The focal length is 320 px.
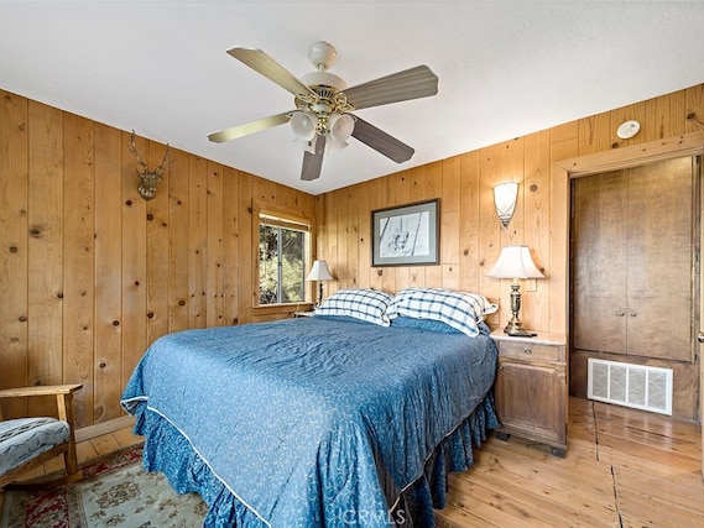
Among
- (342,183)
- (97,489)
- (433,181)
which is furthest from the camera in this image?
(342,183)

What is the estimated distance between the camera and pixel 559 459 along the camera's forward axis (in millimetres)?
2063

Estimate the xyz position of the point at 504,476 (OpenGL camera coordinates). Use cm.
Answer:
(89, -125, -188)

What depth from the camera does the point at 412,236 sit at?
3.32 m

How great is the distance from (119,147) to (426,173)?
2719 millimetres

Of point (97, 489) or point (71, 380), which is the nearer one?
point (97, 489)

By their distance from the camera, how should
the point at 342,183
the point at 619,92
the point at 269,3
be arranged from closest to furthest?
the point at 269,3 < the point at 619,92 < the point at 342,183

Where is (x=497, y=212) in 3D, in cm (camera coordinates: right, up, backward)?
(124, 44, -272)

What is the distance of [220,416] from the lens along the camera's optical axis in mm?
1347

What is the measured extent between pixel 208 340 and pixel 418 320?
1.56 metres

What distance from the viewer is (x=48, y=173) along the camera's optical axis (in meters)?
2.15

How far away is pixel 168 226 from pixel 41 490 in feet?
6.28

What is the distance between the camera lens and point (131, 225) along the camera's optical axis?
255 centimetres

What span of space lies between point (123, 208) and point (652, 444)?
169 inches

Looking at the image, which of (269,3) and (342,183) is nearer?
(269,3)

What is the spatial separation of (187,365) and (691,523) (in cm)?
259

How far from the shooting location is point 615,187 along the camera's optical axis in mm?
3106

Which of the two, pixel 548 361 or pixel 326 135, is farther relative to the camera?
pixel 548 361

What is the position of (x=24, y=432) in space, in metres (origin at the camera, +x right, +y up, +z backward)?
(-1.60, -0.82, -1.51)

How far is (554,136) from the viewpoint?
8.17 ft

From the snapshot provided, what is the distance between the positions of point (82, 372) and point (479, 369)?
280cm

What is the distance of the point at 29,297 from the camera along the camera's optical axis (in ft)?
6.77

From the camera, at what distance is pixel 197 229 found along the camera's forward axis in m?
2.99
